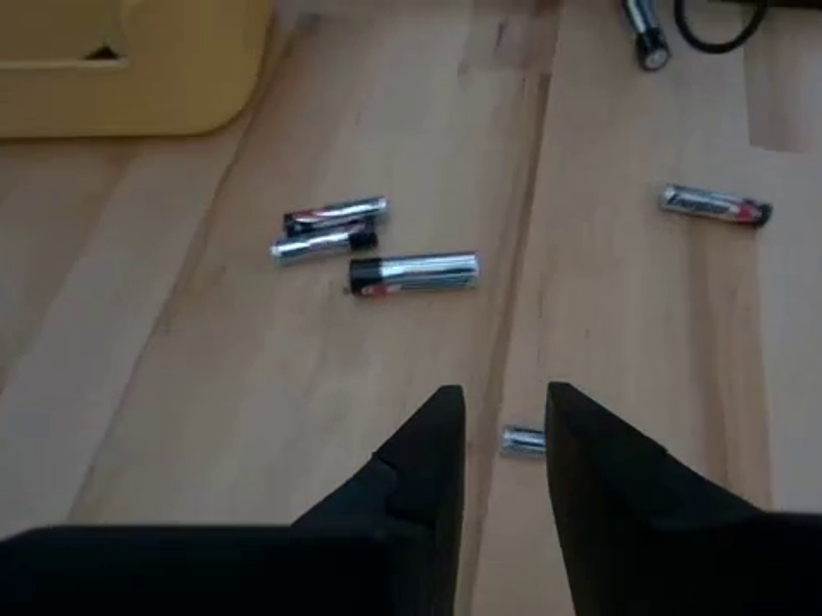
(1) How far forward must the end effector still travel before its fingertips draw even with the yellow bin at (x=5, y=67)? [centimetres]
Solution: 13.8 cm.
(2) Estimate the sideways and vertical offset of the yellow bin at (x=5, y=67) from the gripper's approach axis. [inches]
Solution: Left by 7.0 in, up by 2.7 in.
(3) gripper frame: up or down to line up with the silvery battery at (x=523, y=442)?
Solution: Down.
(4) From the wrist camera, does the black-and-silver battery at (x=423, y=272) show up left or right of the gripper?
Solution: Left.
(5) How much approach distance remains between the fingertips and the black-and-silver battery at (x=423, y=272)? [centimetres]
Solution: 11.0 cm.
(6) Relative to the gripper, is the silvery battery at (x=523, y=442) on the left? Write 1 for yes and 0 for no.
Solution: 0
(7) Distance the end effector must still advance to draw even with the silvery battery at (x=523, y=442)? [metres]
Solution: 0.068 m.
